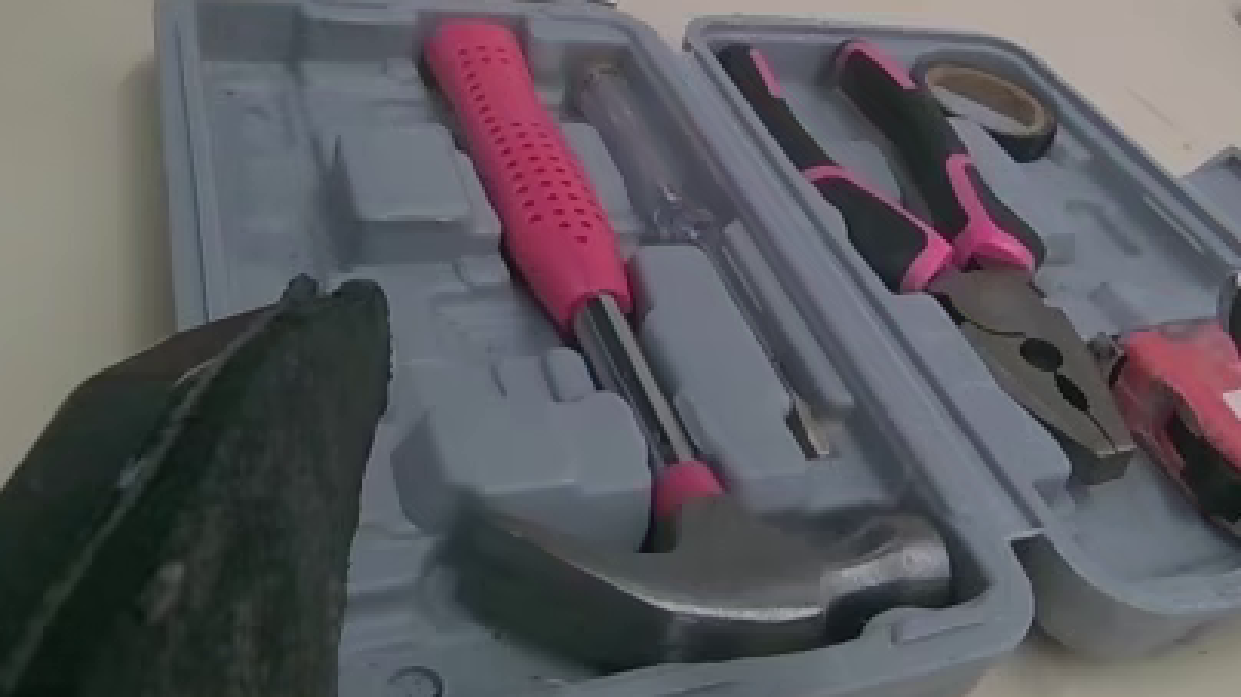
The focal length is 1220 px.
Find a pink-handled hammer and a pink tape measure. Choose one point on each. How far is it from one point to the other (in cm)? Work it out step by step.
Pink-handled hammer: pixel (517, 170), depth ≈ 25.0 cm
Pink tape measure: pixel (1193, 400), depth ≈ 24.0 cm
Gap in the image plane ≈ 14.3 cm
Depth gap = 25.0 − 24.0 = 1.0 cm
Total distance = √(gap in the image plane² + depth gap²) = √(14.3² + 1.0²) = 14.3 cm
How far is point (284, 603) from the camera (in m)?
0.073
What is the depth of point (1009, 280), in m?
0.267
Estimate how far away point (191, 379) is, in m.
0.070
